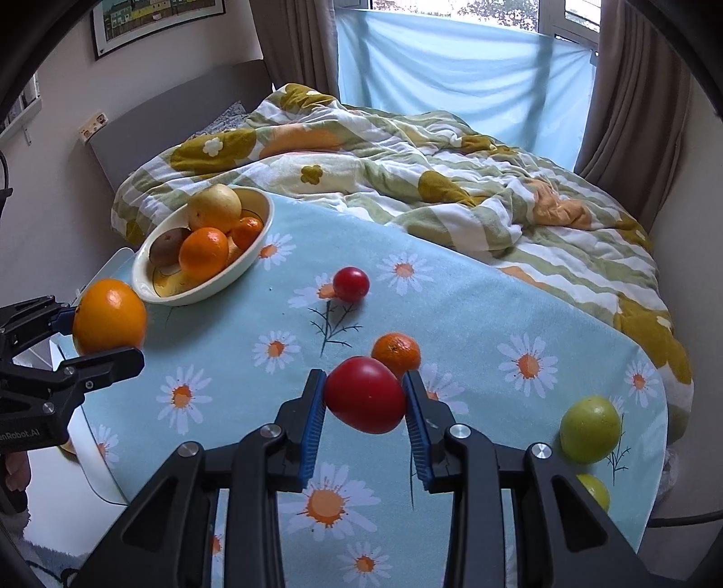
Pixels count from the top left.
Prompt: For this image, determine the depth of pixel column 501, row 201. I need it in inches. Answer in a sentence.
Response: The estimated depth of pixel column 501, row 201 from the camera is 21.7 in.

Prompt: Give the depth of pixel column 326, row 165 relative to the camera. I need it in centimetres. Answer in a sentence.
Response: From the viewpoint of this photo, pixel column 326, row 165 is 69.5 cm away.

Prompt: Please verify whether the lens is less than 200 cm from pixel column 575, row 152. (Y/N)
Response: Y.

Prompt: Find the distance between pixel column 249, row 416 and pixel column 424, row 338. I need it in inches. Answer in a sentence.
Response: The distance from pixel column 249, row 416 to pixel column 424, row 338 is 6.1 in.

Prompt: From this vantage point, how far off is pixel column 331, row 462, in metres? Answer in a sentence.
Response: Pixel column 331, row 462 has a depth from the camera of 0.171 m.

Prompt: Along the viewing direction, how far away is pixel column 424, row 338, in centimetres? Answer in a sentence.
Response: Measured from the camera, pixel column 424, row 338 is 22.4 cm away.

